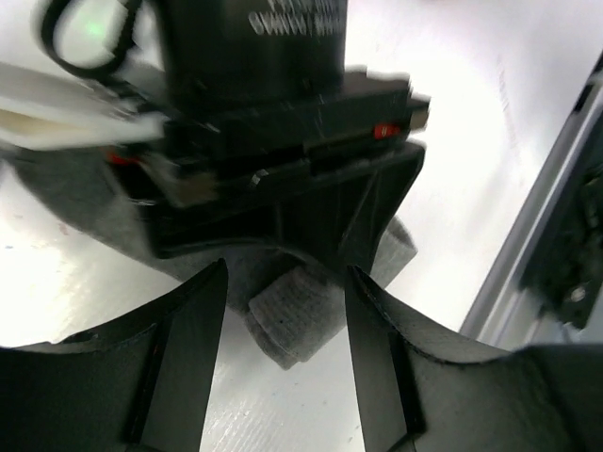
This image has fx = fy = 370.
depth margin the spot at [288, 410] over the spot at [311, 158] (m) = 0.09
the spot at [319, 341] z-depth (m) = 0.18
depth of the spot at [343, 157] (m) = 0.11
measured distance the spot at [402, 27] to the spot at [288, 410] (m) = 0.25
the spot at [87, 230] or the spot at [402, 27] farther away = spot at [402, 27]
the spot at [90, 336] depth (m) = 0.08
